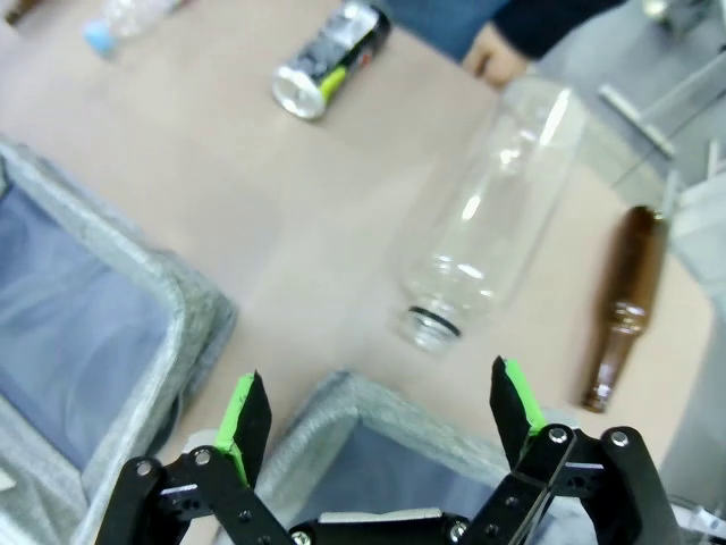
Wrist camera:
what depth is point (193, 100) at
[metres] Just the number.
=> 0.311
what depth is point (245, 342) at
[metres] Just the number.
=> 0.291
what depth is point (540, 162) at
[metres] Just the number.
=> 0.271
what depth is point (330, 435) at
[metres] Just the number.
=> 0.268
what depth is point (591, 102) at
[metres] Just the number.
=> 1.406
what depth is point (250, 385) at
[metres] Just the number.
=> 0.127
